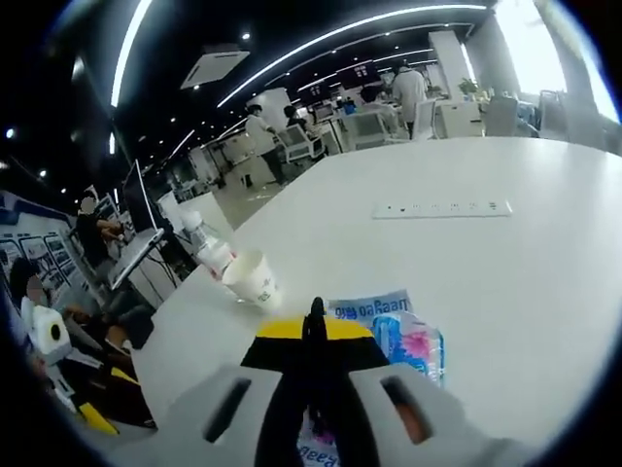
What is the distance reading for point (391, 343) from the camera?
16.0cm

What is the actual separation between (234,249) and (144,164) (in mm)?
5819

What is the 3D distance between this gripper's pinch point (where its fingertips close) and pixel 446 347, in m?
0.14

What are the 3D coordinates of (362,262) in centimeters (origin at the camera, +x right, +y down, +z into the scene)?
(7.5, 5.2, 32.2)

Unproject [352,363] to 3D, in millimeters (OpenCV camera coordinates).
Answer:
(14, 52, 67)

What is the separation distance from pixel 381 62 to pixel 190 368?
342.7cm

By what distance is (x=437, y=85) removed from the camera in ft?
10.24

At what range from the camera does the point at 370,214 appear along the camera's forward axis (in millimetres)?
431

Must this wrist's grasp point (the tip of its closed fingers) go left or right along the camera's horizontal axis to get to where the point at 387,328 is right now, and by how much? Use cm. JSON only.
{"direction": "right", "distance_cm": 5.4}

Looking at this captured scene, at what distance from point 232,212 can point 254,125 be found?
1677 millimetres

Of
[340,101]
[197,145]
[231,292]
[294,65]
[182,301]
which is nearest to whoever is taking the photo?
[231,292]

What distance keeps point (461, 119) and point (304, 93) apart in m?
2.54

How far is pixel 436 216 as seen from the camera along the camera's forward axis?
0.34 metres

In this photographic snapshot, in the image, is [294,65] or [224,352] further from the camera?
[294,65]

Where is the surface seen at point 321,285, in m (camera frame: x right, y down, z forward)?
(0.009, 0.086, 0.313)

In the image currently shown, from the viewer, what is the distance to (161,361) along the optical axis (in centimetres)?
25.5

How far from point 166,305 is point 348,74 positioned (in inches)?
127.71

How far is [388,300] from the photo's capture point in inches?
8.50

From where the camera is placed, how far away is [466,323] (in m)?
0.16

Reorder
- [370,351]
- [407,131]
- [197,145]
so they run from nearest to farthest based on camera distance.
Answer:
[370,351], [407,131], [197,145]

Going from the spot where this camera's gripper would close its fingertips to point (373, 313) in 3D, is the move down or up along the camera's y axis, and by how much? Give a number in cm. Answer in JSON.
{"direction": "down", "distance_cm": 3.9}

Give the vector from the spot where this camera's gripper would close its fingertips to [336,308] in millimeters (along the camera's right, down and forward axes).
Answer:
(16, 43, 114)

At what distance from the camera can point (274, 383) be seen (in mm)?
52

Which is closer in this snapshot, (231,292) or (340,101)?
(231,292)

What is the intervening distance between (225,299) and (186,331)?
0.12 meters

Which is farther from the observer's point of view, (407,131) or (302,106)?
(302,106)

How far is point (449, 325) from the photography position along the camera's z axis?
6.88 inches
